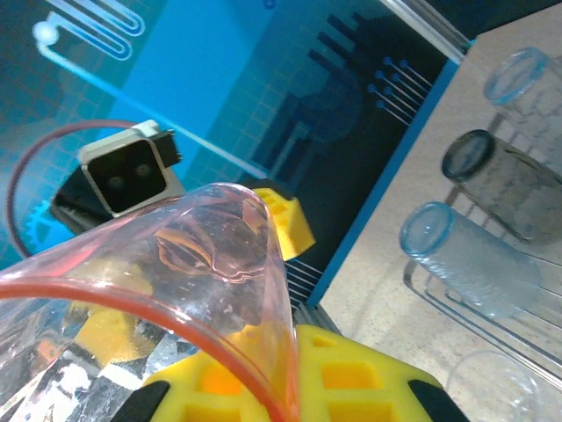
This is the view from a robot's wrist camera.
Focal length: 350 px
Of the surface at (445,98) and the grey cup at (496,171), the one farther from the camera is the surface at (445,98).
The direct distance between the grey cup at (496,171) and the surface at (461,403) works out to 277 millimeters.
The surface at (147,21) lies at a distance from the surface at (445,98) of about 648 millimeters.
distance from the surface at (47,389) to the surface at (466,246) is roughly 356 millimeters
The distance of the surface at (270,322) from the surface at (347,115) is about 795 millimeters.
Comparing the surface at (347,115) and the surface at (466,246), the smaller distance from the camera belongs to the surface at (466,246).
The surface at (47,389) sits 105 millimeters from the camera.
